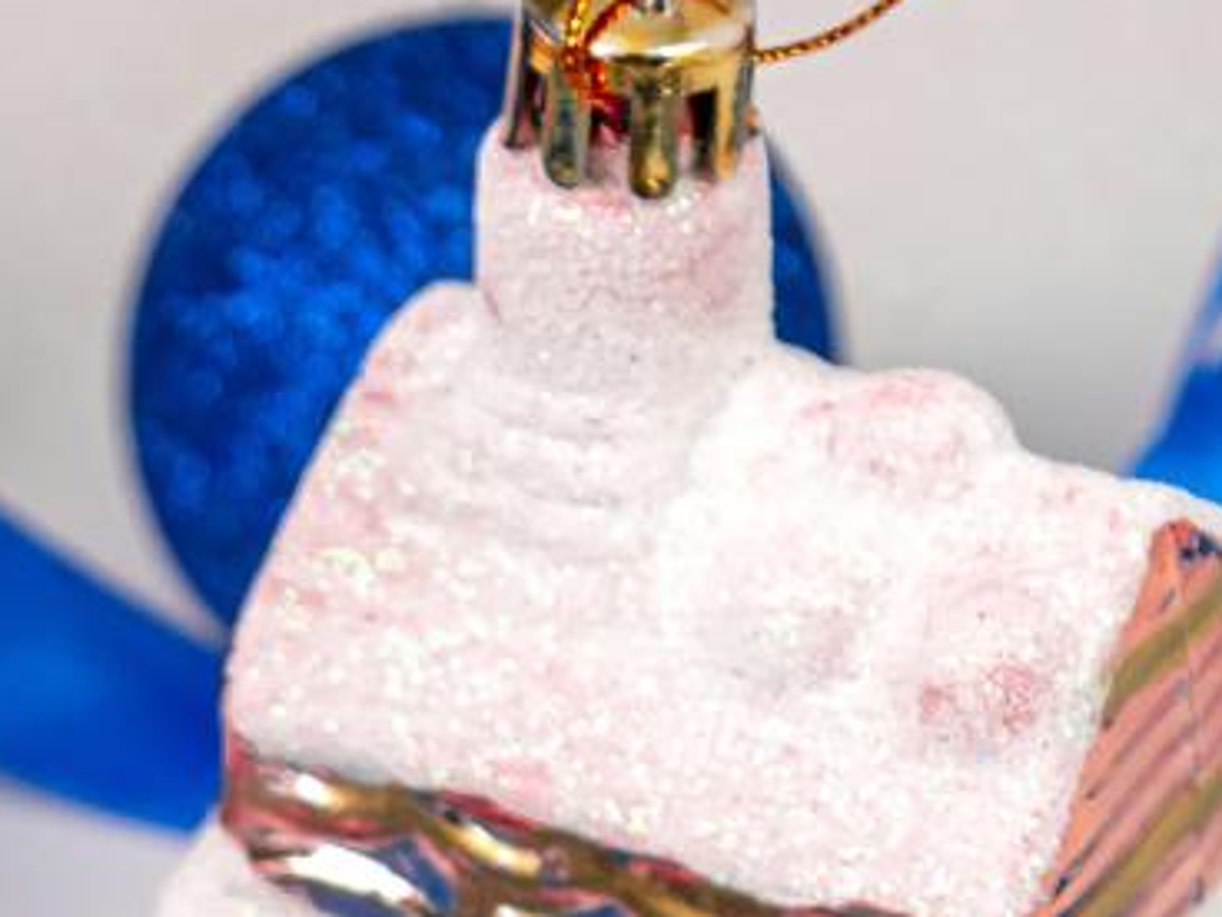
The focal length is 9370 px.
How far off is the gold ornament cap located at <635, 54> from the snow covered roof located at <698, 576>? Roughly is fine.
31 mm.
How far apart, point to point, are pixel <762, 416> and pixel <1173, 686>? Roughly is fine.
29 mm.
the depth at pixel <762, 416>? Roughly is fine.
559 mm.
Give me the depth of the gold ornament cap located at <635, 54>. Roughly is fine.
549 mm.
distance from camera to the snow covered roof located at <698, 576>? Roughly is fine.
554 mm.
